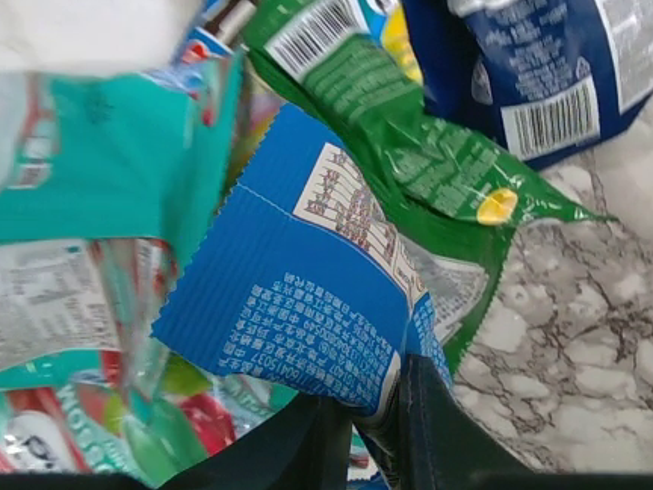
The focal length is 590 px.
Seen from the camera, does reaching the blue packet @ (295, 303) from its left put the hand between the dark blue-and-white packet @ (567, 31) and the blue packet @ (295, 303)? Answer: No
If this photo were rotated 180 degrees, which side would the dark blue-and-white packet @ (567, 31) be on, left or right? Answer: Left
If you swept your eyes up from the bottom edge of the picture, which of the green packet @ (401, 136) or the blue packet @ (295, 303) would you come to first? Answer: The blue packet
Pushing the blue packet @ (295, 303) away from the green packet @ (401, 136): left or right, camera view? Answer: Left
